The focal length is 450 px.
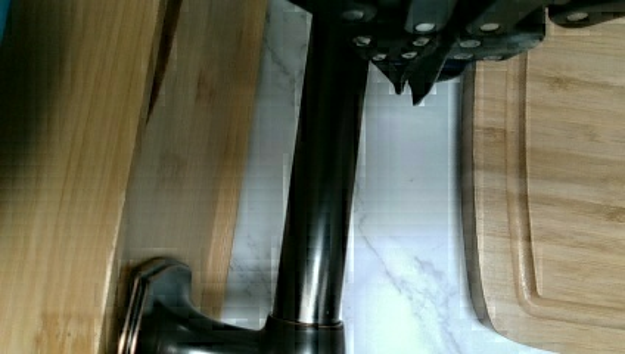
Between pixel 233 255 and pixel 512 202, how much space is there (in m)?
0.141

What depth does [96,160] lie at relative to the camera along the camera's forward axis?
113 millimetres

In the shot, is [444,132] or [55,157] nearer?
[55,157]

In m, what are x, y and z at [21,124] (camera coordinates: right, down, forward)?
(-0.074, -0.012, 0.113)

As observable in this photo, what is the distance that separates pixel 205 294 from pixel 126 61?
0.134 metres

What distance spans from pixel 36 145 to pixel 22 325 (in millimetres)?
43

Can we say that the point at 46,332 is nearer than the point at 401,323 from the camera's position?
Yes

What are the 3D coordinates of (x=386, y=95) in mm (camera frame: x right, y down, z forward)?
(37, -42, 249)

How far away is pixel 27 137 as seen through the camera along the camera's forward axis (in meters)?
0.113

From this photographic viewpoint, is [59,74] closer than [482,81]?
Yes

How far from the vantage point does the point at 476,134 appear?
0.223 m

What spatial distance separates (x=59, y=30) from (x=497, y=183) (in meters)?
0.185

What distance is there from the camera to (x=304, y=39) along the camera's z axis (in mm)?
255

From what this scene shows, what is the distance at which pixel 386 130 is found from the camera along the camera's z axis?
0.246m

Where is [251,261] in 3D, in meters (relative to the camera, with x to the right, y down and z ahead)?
(-0.036, 0.047, 0.237)

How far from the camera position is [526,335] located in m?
0.207

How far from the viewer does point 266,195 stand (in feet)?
0.794

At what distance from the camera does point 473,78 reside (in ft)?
0.746

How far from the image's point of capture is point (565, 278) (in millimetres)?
206

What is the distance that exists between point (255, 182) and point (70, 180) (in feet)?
0.438

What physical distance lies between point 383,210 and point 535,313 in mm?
84
